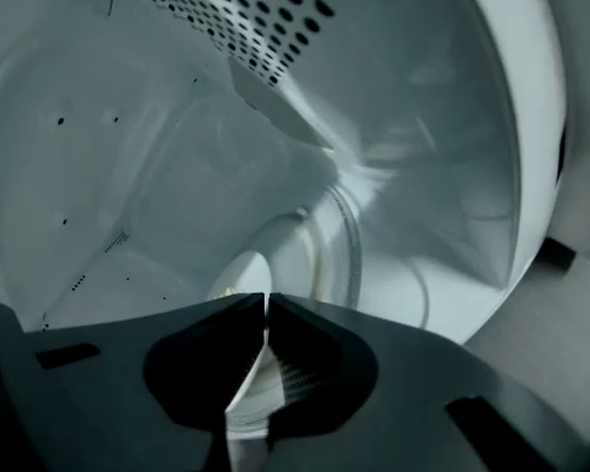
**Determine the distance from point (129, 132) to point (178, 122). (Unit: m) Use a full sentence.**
The 3D distance between point (129, 132) and point (178, 122) comes to 0.064 m.

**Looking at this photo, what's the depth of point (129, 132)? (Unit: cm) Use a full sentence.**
Looking through the camera, point (129, 132) is about 12.5 cm away.

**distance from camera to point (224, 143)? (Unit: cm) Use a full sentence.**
Point (224, 143) appears at a camera distance of 20.8 cm.

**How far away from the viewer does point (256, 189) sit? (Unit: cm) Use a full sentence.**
Measured from the camera, point (256, 189) is 24.1 cm away.

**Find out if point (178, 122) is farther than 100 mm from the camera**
yes

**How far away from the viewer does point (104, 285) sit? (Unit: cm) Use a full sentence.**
Point (104, 285) lies at roughly 18.1 cm from the camera.

